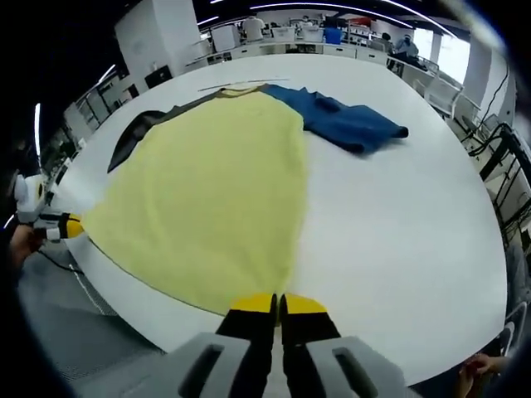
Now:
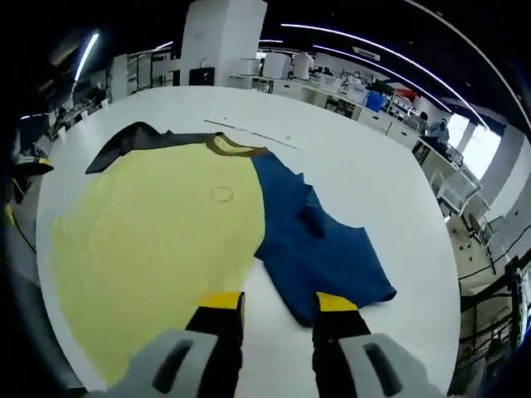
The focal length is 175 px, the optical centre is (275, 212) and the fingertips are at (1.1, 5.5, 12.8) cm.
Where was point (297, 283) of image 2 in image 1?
[339, 133]
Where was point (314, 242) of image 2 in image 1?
[335, 113]
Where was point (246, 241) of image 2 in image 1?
[292, 125]
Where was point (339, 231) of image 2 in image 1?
[348, 106]
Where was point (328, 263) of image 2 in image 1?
[351, 120]
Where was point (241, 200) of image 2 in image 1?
[270, 110]
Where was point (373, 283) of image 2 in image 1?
[386, 125]
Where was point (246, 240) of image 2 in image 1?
[291, 125]
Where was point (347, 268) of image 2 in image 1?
[364, 120]
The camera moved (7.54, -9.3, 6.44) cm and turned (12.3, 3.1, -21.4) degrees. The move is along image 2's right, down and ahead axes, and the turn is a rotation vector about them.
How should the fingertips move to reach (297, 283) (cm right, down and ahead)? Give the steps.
Match in image 1: (339, 133)
Lens distortion: too large to triangulate
Depth ≈ 15.8 cm
Right of the camera ≈ 2.1 cm
Down from the camera ≈ 6.9 cm
From the fingertips = (right, down, depth) - fingertips = (2.1, 6.9, 15.8) - (1.1, 5.5, 12.8) = (1.0, 1.4, 3.0) cm
Would closing now pinch that exact spot? no
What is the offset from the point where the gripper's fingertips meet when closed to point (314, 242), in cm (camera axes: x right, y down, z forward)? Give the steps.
Match in image 1: (335, 113)
Lens distortion: too large to triangulate
Depth ≈ 19.1 cm
Right of the camera ≈ 4.4 cm
Down from the camera ≈ 3.4 cm
From the fingertips = (right, down, depth) - fingertips = (4.4, 3.4, 19.1) - (1.1, 5.5, 12.8) = (3.3, -2.1, 6.3) cm
Would closing now pinch that exact spot? no
